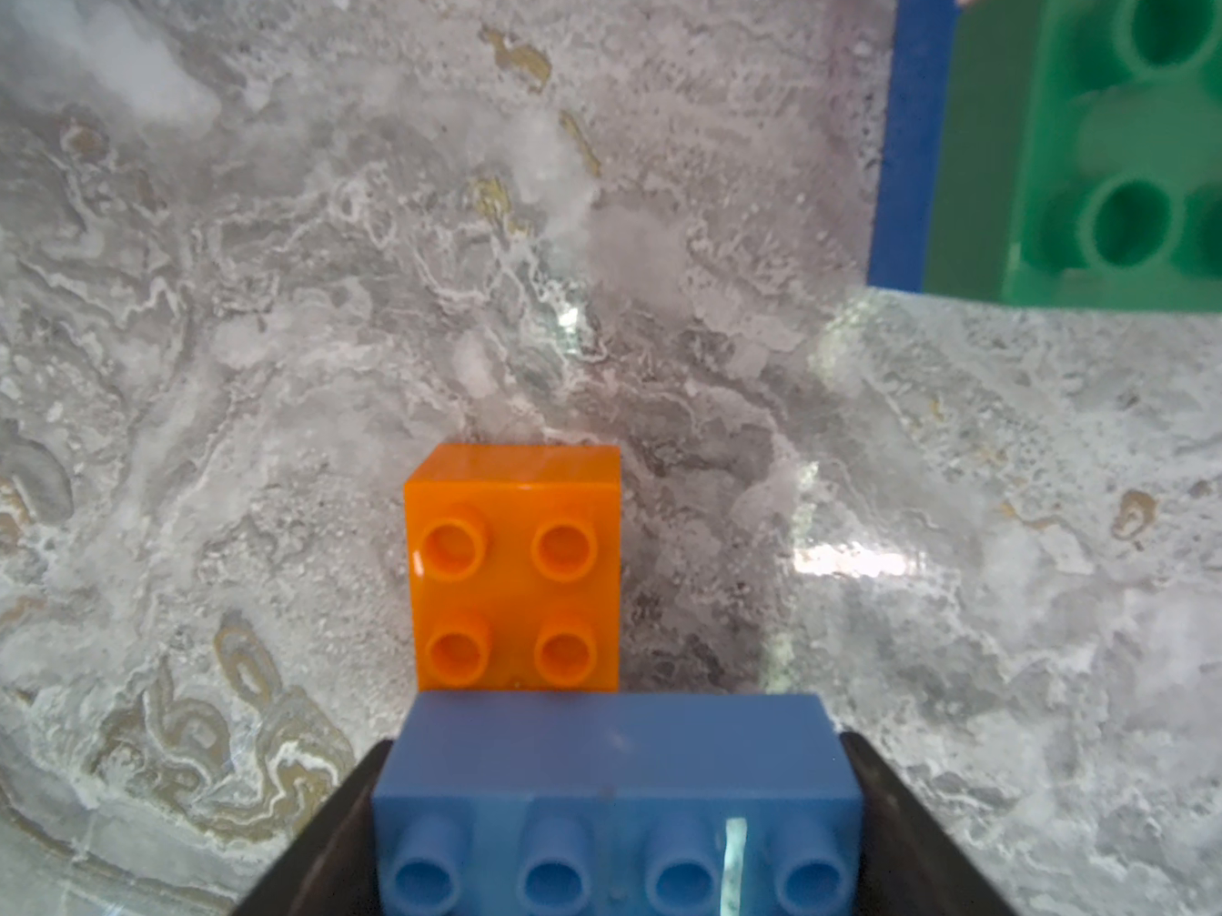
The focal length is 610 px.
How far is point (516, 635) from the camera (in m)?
0.093
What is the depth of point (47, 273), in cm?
10.3
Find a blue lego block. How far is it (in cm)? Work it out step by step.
Location: (600, 830)
Edge pixels: (376, 831), (860, 831)
Span in pixels = 860 - 376 = 484 px
Actual span ≈ 6.2 cm
Depth = focal length * actual span / span in pixels = 610 * 6.2 / 484 = 7.8 cm
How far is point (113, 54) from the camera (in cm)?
9.5
